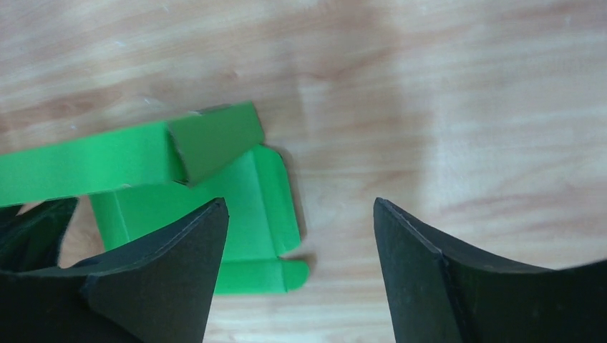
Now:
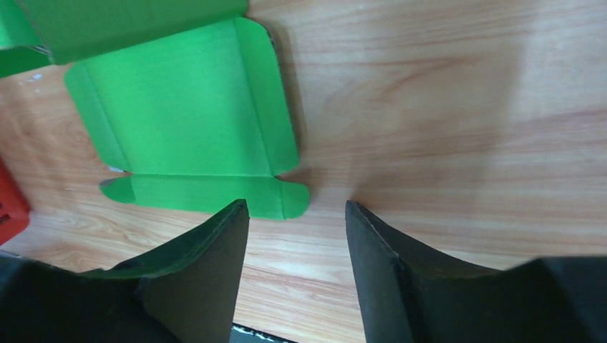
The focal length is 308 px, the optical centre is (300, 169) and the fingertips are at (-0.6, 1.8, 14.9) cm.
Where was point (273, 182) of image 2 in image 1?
[279, 262]
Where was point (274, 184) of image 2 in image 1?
[276, 262]
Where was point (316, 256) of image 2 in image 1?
[313, 324]
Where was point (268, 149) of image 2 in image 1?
[273, 234]
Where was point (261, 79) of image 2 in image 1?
[270, 184]
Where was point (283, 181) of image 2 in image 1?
[285, 259]
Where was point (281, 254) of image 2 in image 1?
[282, 325]
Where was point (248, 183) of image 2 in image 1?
[257, 265]
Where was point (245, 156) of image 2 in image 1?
[252, 242]
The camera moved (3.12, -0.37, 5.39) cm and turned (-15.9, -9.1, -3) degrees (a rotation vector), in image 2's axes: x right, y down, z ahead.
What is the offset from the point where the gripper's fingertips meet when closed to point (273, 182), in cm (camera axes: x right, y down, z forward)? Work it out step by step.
Match in image 1: (279, 262)
Lens distortion: small
Corrected for the turn = (279, 262) rotated by (15.9, 9.1, 3) degrees = (326, 174)
Shift in x = 326 - 273 = 53 px
Pixels from centre = 326 - 300 = 26 px
Depth = (focal length * move right - pixels from centre * move ahead) / shift = (308 * 3.12 - 26 * 5.39) / 53 = (960.96 - 140.14) / 53 = 820.82 / 53 = 15.5 cm
Right of the camera = (x - centre x) * depth / focal length = (273 - 300) * 15.5 / 308 = -1.4 cm
Down from the camera = (y - centre y) * depth / focal length = (182 - 169) * 15.5 / 308 = 0.7 cm
Offset = (right, down, depth) - fingertips = (-1.4, 0.7, 15.5) - (-0.6, 1.8, 14.9) = (-0.8, -1.1, 0.6) cm
Would the fingertips close on that exact spot? maybe
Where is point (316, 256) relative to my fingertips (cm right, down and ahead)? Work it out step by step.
Match in image 1: (313, 324)
Lens distortion: small
Corrected for the turn = (313, 324) rotated by (15.9, 9.1, 3) degrees = (354, 231)
Shift in x = 354 - 316 = 38 px
Pixels from centre = 354 - 300 = 54 px
Depth = (focal length * move right - pixels from centre * move ahead) / shift = (308 * 3.12 - 54 * 5.39) / 38 = (960.96 - 291.06) / 38 = 669.9 / 38 = 17.6 cm
Right of the camera = (x - centre x) * depth / focal length = (316 - 300) * 17.6 / 308 = 0.9 cm
Down from the camera = (y - centre y) * depth / focal length = (256 - 169) * 17.6 / 308 = 5.0 cm
Offset = (right, down, depth) - fingertips = (0.9, 5.0, 17.6) - (-0.6, 1.8, 14.9) = (1.5, 3.2, 2.7) cm
Would the fingertips close on that exact spot? no
